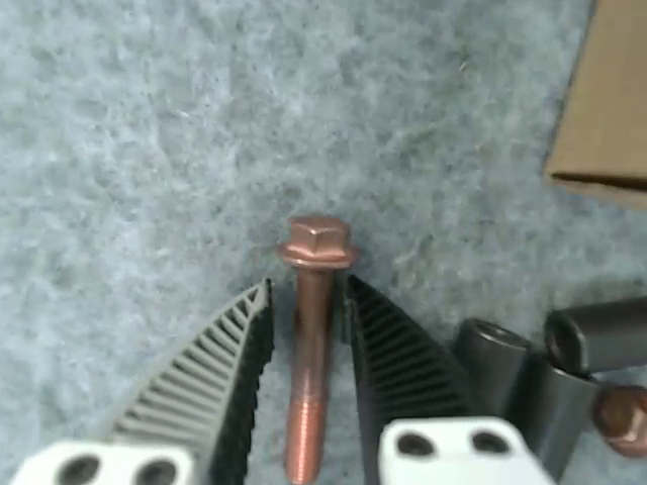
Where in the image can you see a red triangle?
I don't see any red triangle in this image.
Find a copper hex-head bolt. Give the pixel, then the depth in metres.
(311,333), 0.112 m
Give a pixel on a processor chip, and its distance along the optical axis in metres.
I can't see the processor chip here.
